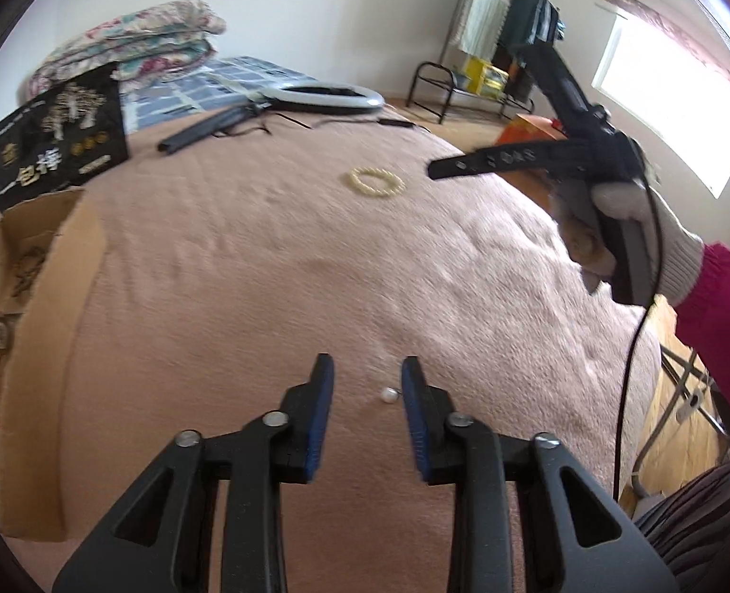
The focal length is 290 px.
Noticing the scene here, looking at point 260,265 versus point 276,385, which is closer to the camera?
point 276,385

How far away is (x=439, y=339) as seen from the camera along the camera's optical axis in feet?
0.65

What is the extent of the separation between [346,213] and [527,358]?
0.20 meters

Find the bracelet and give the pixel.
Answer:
(377, 181)

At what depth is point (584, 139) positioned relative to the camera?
123mm

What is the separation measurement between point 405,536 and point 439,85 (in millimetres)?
2006

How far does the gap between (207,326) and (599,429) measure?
0.31 meters

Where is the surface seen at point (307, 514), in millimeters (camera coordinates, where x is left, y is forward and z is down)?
(29, 115, 110)

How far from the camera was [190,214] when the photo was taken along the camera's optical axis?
0.740 feet

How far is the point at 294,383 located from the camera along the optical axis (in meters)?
0.16

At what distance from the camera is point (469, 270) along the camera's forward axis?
0.824 ft

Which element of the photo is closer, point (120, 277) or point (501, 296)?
point (120, 277)

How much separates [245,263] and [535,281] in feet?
0.88

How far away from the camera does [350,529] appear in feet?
0.37

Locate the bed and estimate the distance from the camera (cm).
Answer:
[279,256], 21.4 cm

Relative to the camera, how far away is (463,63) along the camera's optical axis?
1540mm

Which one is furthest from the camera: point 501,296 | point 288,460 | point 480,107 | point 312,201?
point 480,107

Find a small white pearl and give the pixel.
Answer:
(389, 395)

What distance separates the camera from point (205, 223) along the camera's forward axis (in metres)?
0.22

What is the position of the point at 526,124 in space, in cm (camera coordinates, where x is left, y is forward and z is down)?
(-87.0, 120.0, -92.1)
